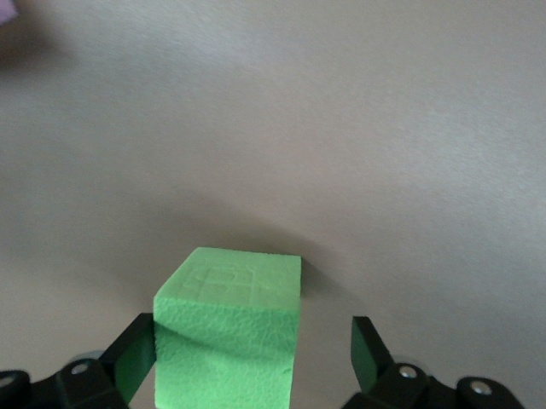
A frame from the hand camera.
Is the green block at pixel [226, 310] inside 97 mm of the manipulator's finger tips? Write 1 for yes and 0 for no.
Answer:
1
